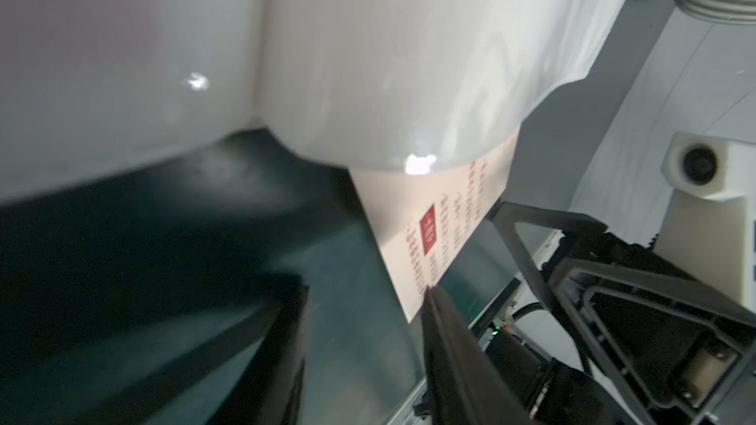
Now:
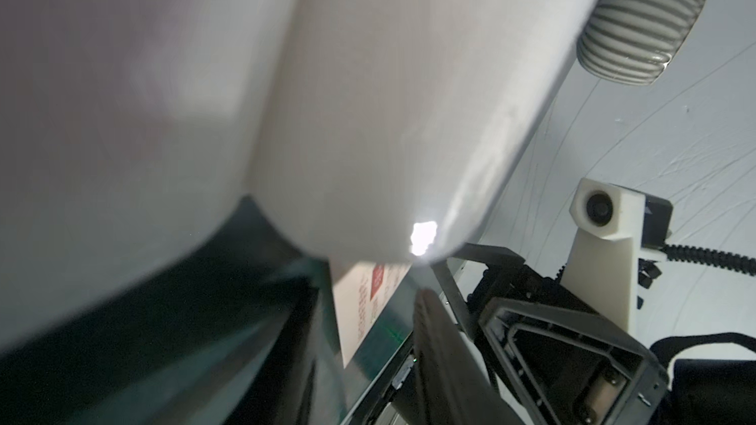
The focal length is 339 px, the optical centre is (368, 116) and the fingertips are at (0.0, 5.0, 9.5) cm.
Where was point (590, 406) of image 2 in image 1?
[690, 380]
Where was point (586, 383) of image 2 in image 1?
[683, 355]
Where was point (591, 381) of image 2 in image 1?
[691, 353]
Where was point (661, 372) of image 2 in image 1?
out of view
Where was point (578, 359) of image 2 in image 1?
[674, 328]
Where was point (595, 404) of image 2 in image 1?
[697, 378]
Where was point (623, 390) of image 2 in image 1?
[734, 365]
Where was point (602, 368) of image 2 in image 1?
[704, 339]
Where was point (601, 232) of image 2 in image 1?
[702, 191]
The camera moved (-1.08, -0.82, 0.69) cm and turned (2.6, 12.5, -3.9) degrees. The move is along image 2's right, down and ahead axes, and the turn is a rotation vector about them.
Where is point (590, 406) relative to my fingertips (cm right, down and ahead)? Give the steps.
Match in image 1: (690, 380)
Lens distortion: small, but non-square pixels can throw off triangulation
Estimated depth ≈ 17.1 cm
Right of the camera ≈ 11.2 cm
Down from the camera ≈ 13.8 cm
Offset = (right, down, depth) − fingertips = (11.2, 13.8, 17.1) − (0.0, 5.0, 9.5) = (11.2, 8.8, 7.6) cm
Between the fingers? no
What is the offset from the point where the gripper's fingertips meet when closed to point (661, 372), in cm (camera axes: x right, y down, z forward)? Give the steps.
Match in image 1: out of view, so can't triangulate
Estimated depth ≈ 17.7 cm
Right of the camera ≈ 15.3 cm
Down from the camera ≈ 12.6 cm
Offset = (right, down, depth) − fingertips = (15.3, 12.6, 17.7) − (0.0, 5.0, 9.5) = (15.3, 7.6, 8.2) cm
Between the fingers? no
